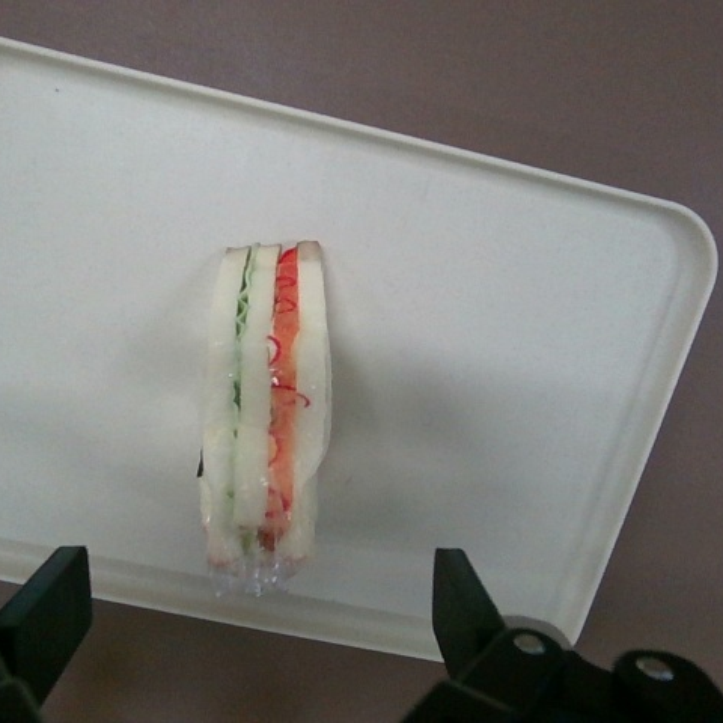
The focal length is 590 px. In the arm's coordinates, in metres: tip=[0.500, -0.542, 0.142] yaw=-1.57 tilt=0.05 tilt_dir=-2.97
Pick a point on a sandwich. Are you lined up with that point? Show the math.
Sandwich: at (267, 411)
Where the gripper would land: (276, 469)
Error right in the picture ≈ -0.003 m
Error up in the picture ≈ 0.022 m
Picture right, in the arm's axes = (cos(yaw), sin(yaw)) = (cos(-1.57), sin(-1.57)) = (0.001, -1.000)
Picture up, in the arm's axes = (-sin(yaw), cos(yaw)) = (1.000, 0.001)
Move = error right × picture right + error up × picture up = -0.003 × (0.001, -1.000) + 0.022 × (1.000, 0.001) = (0.022, 0.003) m
New position = tip + move = (0.500, -0.542) + (0.022, 0.003) = (0.522, -0.539) m
Length of the move = √(0.022² + 0.003²) = 0.022 m
Lined up (within 0.02 m)? 0.022 ≥ 0.02, so no
